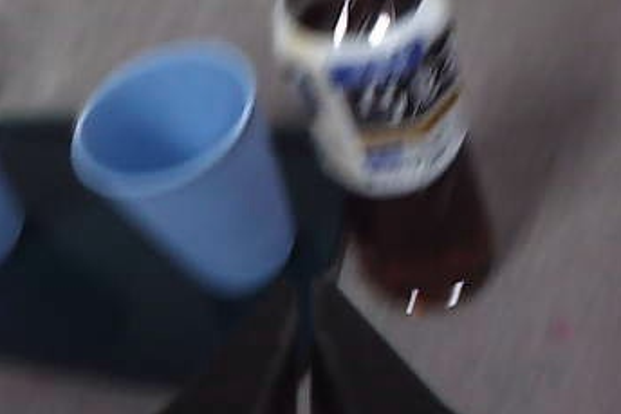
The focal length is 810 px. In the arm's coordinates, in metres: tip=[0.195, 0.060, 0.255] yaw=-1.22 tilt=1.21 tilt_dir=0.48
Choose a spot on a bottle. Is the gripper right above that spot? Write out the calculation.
Bottle: at (363, 28)
Spot straight below the gripper: below the image
Offset right in the image: about 0.004 m
Offset up in the image: about 0.128 m
Image right, in the arm's axes = (cos(yaw), sin(yaw)) = (cos(-1.22), sin(-1.22)) = (0.344, -0.939)
Image up, in the arm's axes = (-sin(yaw), cos(yaw)) = (0.939, 0.344)
Move = offset right * image right + offset up * image up = 0.004 * (0.344, -0.939) + 0.128 * (0.939, 0.344) = (0.122, 0.040) m
Target = tip + move = (0.195, 0.060) + (0.122, 0.040) = (0.317, 0.100) m
Distance to move = sqrt(0.122^2 + 0.040^2) = 0.128 m
Lined up (within 0.02 m)? 0.128 >= 0.02, so no
